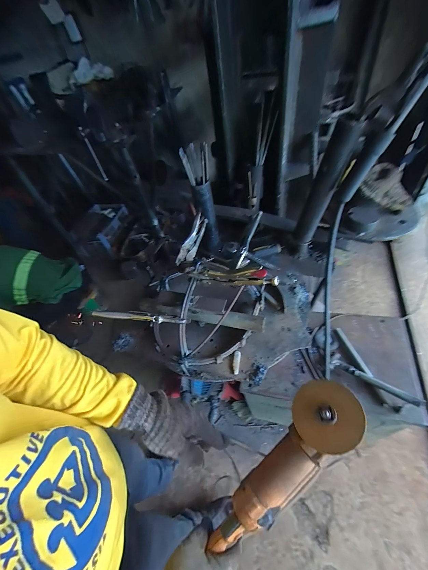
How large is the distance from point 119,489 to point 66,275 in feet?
4.226

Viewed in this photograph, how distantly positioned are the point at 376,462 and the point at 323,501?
10.52 inches

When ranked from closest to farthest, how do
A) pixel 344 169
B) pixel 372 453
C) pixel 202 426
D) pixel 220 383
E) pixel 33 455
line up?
pixel 33 455 < pixel 202 426 < pixel 344 169 < pixel 220 383 < pixel 372 453

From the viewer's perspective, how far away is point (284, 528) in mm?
911

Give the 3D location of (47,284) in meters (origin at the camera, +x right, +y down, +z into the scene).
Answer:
(-0.892, -0.003, 1.324)

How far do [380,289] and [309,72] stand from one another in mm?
1258

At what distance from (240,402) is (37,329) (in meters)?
1.050

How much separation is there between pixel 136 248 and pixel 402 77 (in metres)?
1.630

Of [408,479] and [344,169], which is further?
[408,479]

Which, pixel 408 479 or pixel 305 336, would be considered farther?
pixel 408 479

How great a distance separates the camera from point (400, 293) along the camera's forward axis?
1418mm

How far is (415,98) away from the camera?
0.387 meters

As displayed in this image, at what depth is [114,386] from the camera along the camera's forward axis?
1.246 feet

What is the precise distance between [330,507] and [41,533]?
1130 millimetres

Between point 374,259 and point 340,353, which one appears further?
point 374,259

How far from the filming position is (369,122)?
0.423 meters

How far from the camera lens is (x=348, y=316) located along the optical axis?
85.2cm

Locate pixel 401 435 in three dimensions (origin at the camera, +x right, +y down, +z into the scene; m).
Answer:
(0.783, 0.628, 1.031)

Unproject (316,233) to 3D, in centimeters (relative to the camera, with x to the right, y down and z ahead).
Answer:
(28.4, -14.4, 68.6)

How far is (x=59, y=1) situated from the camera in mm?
1161

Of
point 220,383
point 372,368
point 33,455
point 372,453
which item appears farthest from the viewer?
point 372,453

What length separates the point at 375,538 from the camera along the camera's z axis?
2.852 ft

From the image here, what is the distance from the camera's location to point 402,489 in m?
0.940
